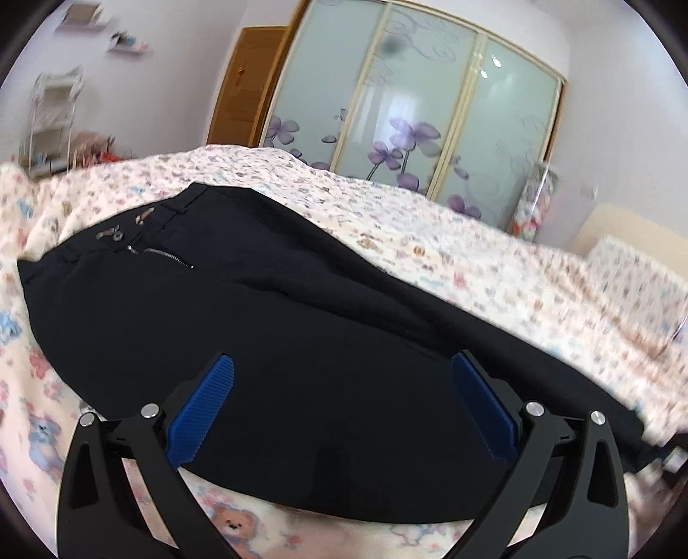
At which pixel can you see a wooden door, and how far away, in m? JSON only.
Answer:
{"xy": [241, 81], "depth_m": 2.256}

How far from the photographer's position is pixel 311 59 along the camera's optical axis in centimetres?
167.6

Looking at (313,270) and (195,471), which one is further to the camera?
(313,270)

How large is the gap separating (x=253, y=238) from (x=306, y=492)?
0.985 feet

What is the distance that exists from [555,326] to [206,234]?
66.4 centimetres

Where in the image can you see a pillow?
[637,274]

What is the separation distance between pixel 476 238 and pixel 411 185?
1261mm

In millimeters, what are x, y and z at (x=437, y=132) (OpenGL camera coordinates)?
(761, 1196, -1794)

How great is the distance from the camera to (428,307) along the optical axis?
10.42 inches

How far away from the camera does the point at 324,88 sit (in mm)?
1789

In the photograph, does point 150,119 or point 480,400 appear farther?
point 150,119

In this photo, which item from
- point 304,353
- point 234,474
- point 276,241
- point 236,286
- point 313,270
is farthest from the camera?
point 276,241

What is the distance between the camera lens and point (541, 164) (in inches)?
59.52

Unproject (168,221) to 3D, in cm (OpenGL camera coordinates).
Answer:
(-25.4, 8.6, -31.5)

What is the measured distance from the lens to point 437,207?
1.105 m

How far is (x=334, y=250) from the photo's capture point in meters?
0.326

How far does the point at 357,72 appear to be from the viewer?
168.1cm

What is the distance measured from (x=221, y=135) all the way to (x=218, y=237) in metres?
3.098

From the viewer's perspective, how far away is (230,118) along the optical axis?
2457mm
